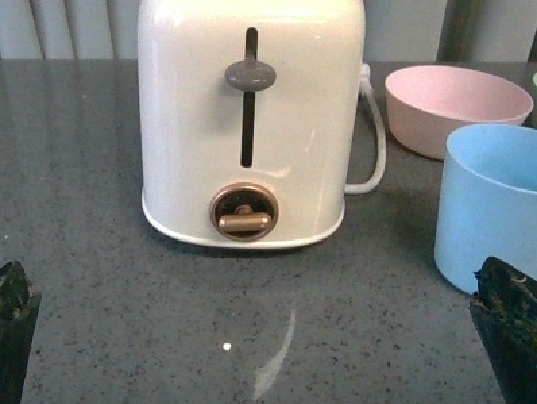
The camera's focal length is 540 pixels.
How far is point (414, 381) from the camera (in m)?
0.26
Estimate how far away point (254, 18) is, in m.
0.26
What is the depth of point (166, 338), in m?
0.28
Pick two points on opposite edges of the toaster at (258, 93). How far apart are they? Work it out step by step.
Real size: about 11.9 cm
Opposite edges: (139, 93), (356, 93)
Apparent size = 356 - 139 = 217 px
